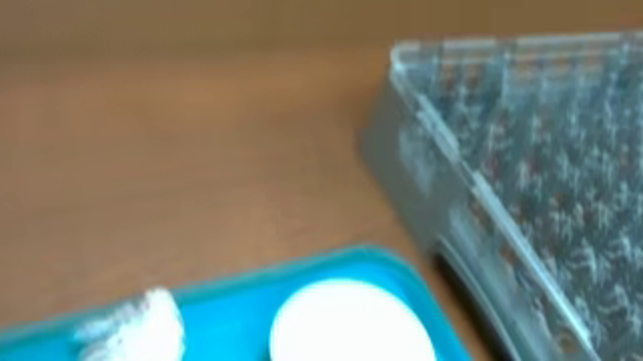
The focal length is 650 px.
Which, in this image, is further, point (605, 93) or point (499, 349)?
point (605, 93)

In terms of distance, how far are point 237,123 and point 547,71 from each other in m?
0.353

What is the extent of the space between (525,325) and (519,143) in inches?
9.54

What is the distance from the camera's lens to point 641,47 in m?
0.780

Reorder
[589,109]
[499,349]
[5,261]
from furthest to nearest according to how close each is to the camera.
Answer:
[589,109] → [499,349] → [5,261]

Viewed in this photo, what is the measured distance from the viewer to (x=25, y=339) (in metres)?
0.442

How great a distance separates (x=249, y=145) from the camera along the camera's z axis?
0.640 m

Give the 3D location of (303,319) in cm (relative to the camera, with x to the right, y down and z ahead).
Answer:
(-1.2, 10.0, 46.4)

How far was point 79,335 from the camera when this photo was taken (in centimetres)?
44.7

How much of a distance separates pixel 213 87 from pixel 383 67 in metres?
0.212

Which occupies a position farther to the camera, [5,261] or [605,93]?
[605,93]

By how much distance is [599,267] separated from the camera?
58.9 cm

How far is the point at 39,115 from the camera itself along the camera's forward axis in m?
0.603

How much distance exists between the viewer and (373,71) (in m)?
0.773

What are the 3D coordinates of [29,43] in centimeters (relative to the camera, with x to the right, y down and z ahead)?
(-27.1, -12.7, 63.7)

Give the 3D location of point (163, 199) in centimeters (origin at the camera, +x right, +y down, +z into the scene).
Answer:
(-13.5, 1.7, 57.0)

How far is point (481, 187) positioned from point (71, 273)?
1.069 feet

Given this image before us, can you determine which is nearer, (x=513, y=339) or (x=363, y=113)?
(x=513, y=339)

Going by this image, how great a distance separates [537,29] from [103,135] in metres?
0.603

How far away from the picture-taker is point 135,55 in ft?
2.261

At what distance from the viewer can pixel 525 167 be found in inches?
25.53

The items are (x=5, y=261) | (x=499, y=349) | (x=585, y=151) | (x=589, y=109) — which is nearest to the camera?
(x=5, y=261)

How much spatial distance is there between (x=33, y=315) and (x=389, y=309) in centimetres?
25.7
